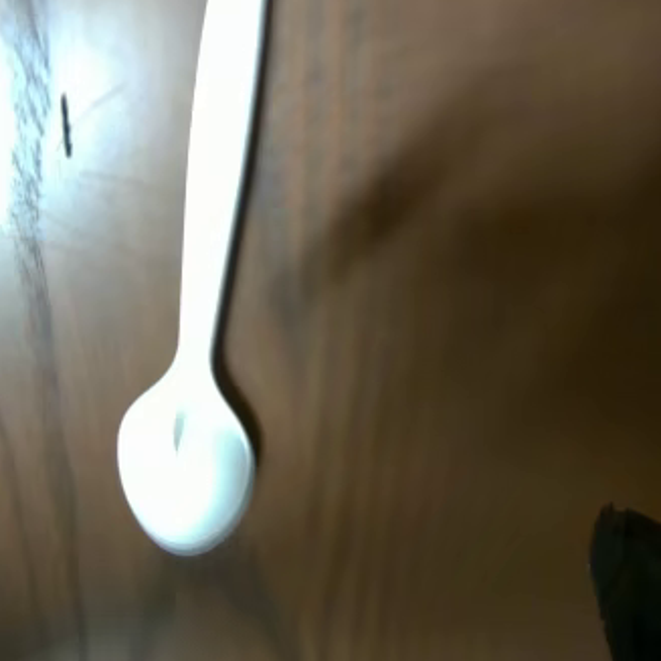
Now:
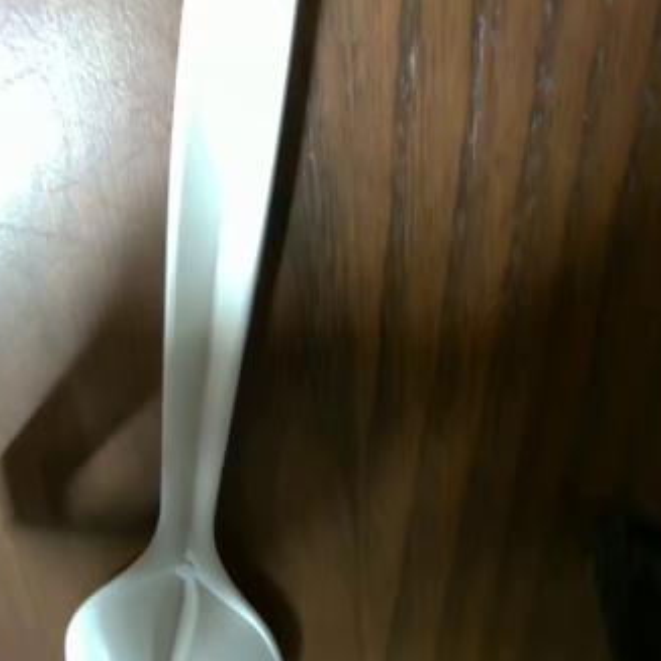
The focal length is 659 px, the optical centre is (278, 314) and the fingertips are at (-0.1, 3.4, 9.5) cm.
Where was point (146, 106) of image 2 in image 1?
[179, 112]
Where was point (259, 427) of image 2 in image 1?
[236, 294]
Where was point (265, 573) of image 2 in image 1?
[239, 388]
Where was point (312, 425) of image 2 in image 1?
[267, 293]
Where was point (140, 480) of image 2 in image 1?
[164, 326]
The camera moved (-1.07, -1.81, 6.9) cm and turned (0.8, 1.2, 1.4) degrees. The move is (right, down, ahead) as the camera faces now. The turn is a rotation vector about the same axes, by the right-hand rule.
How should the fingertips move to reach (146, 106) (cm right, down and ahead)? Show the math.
In image 1: (179, 112)
Lens distortion: small
Without the rotation = (179, 112) rotated by (-0.8, -1.2, -1.4) degrees = (160, 124)
Parallax in y = 124 − 106 = 18 px
Pixels from centre = 124 − 314 = -190 px
Depth = (focal length × move down − pixels from centre × move ahead) ÷ parallax = (659 × (-1.81) − (-190) × 6.9) ÷ 18 = (-1192.79 − (-1311)) ÷ 18 = 118.21 ÷ 18 = 6.6 cm
Right of the camera = (x − centre x) × depth ÷ focal length = (146 − 278) × 6.6 ÷ 659 = -1.3 cm
Down from the camera = (y − centre y) × depth ÷ focal length = (106 − 314) × 6.6 ÷ 659 = -2.1 cm
From the fingertips = (right, down, depth) − fingertips = (-1.3, -2.1, 6.6) − (-0.1, 3.4, 9.5) = (-1.2, -5.5, -2.9) cm
If I closed now, would that point be between the fingertips? no
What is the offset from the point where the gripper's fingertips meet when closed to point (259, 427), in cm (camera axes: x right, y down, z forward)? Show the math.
In image 1: (236, 294)
Lens distortion: small
Without the rotation = (236, 294) rotated by (-0.8, -1.2, -1.4) degrees = (222, 304)
Parallax in y = 304 − 427 = -123 px
Pixels from centre = 304 − 314 = -10 px
Depth = (focal length × move down − pixels from centre × move ahead) ÷ parallax = (659 × (-1.81) − (-10) × 6.9) ÷ (-123) = (-1192.79 − (-69)) ÷ (-123) = -1123.79 ÷ (-123) = 9.1 cm
Right of the camera = (x − centre x) × depth ÷ focal length = (259 − 278) × 9.1 ÷ 659 = -0.3 cm
Down from the camera = (y − centre y) × depth ÷ focal length = (427 − 314) × 9.1 ÷ 659 = 1.6 cm
From the fingertips = (right, down, depth) − fingertips = (-0.3, 1.6, 9.1) − (-0.1, 3.4, 9.5) = (-0.2, -1.8, -0.4) cm
If I closed now, would that point be between the fingertips? no
